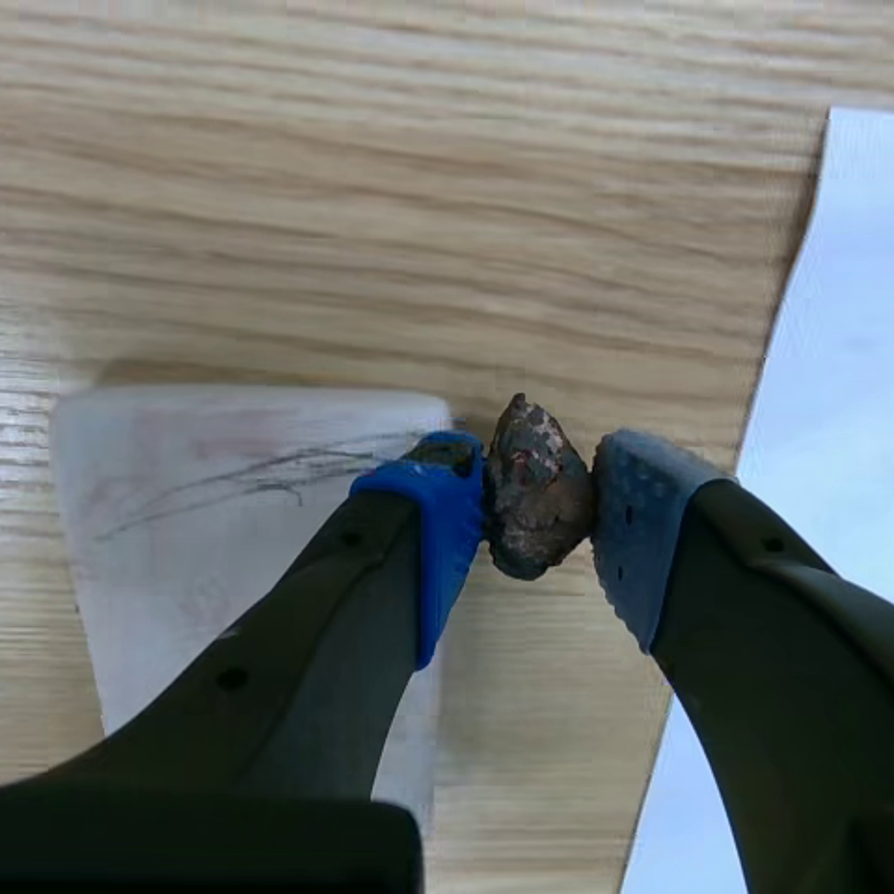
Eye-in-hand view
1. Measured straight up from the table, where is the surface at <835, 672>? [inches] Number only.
2.4
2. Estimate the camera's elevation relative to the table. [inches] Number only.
4.7
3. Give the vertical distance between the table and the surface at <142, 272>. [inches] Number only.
0.0
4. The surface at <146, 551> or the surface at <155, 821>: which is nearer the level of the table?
surface at <146, 551>
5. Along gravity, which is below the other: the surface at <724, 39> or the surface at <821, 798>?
surface at <724, 39>
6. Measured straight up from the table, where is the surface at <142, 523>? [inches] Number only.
0.6
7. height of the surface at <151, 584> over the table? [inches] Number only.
0.6
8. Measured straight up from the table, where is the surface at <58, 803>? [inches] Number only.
3.2
